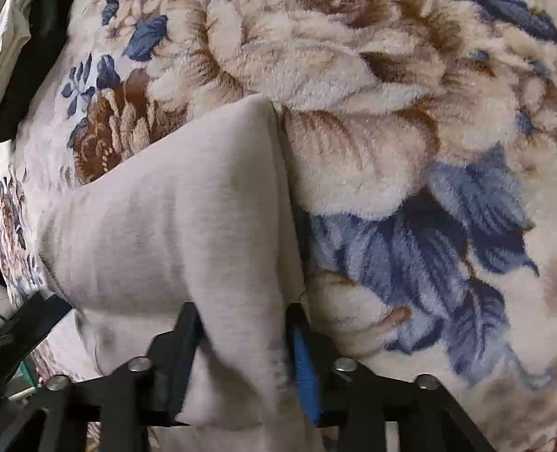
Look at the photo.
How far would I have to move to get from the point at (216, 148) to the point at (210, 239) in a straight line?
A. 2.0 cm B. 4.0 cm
B

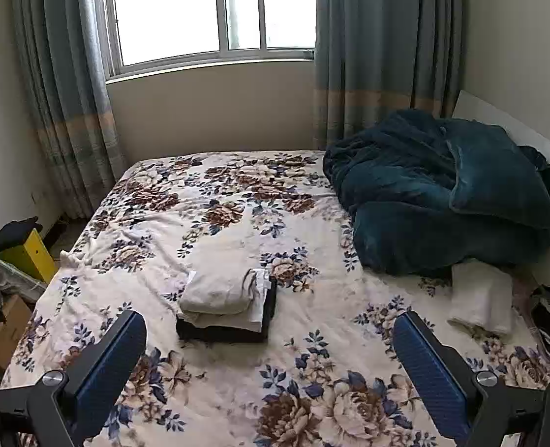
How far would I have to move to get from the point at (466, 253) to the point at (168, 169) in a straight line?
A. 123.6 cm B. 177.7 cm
B

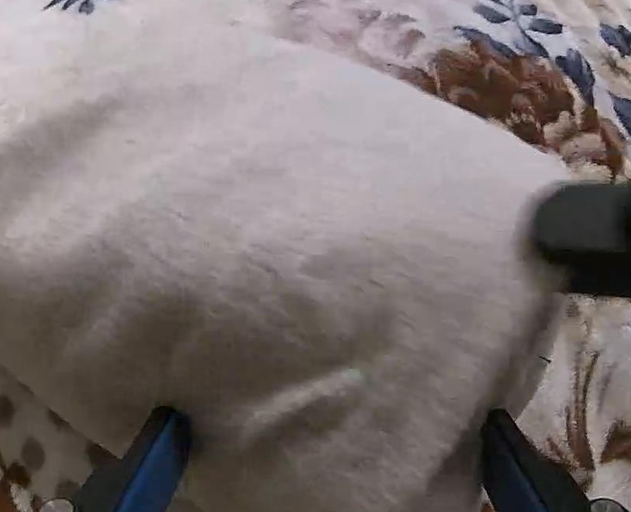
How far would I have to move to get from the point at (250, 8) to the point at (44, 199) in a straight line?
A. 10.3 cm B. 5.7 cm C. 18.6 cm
C

